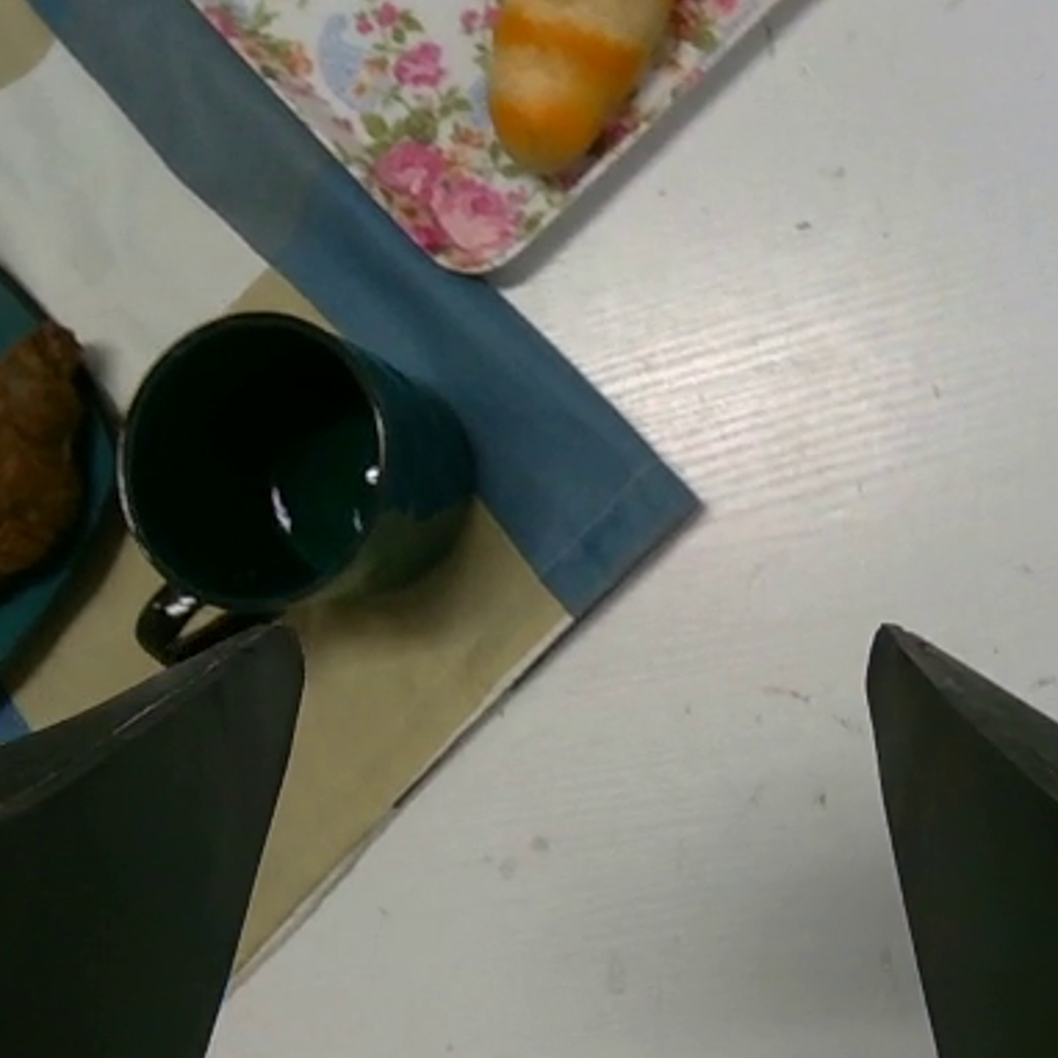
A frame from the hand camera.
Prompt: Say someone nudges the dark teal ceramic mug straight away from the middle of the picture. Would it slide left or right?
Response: left

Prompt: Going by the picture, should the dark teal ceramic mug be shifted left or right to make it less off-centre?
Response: right

